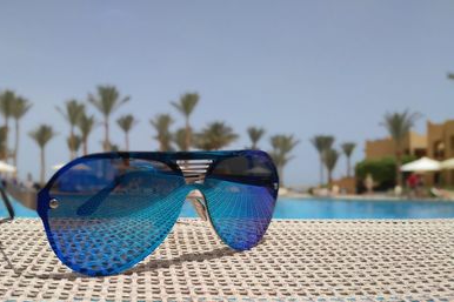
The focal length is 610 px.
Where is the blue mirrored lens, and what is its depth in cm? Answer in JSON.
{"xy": [112, 212], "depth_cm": 34.6}
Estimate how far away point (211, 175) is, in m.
0.39
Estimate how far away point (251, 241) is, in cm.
38.9
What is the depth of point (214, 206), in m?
0.39
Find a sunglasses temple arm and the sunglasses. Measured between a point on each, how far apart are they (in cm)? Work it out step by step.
Sunglasses temple arm: pixel (105, 194), depth: about 35.2 cm
Sunglasses: pixel (147, 202), depth: about 35.6 cm
Difference across the image: about 2.5 cm
Depth difference = 35.6 - 35.2 = 0.4 cm
Straight-line distance = sqrt(difference across the image^2 + depth difference^2) = sqrt(2.5^2 + 0.4^2) = 2.5 cm
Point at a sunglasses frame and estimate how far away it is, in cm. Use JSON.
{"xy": [162, 158], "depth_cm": 36.3}
